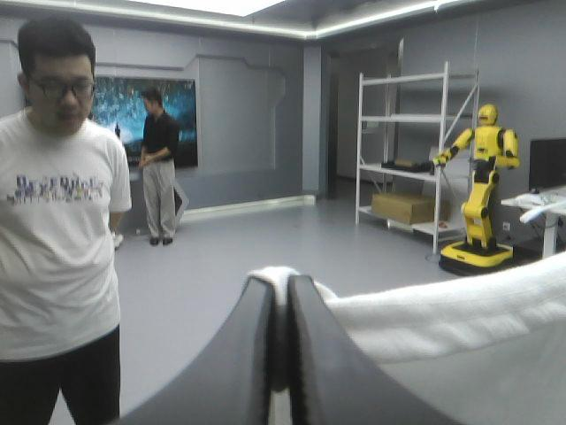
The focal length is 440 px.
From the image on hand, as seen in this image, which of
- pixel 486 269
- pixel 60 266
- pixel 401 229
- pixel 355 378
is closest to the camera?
pixel 355 378

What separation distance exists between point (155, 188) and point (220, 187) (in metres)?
1.81

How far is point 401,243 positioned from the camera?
15.920ft

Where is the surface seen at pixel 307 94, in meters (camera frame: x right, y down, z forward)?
(0.455, -1.567, 7.102)

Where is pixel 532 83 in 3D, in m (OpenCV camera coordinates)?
(2.452, -1.037, 4.278)

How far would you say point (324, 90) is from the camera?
22.852 feet

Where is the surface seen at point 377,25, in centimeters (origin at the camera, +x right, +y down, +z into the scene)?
(130.7, -221.3, 588.3)

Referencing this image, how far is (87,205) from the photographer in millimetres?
1260

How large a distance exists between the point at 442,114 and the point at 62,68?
4.18 metres

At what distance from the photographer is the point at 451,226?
468.2cm

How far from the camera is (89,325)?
4.348 feet

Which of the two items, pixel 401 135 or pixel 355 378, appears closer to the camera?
pixel 355 378

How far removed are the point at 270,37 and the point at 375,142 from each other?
2.23 m

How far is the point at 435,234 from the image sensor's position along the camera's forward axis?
452.7cm

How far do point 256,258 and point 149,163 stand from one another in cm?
152.4

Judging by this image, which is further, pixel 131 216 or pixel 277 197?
pixel 277 197

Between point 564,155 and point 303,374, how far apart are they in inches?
152.17

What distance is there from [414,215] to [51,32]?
4.33m

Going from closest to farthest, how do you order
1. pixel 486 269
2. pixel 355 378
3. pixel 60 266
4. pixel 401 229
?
pixel 355 378
pixel 60 266
pixel 486 269
pixel 401 229

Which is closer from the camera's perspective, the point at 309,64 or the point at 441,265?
the point at 441,265

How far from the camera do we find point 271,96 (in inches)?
269.58

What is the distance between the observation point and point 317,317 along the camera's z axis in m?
0.09

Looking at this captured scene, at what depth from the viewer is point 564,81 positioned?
4.03 metres
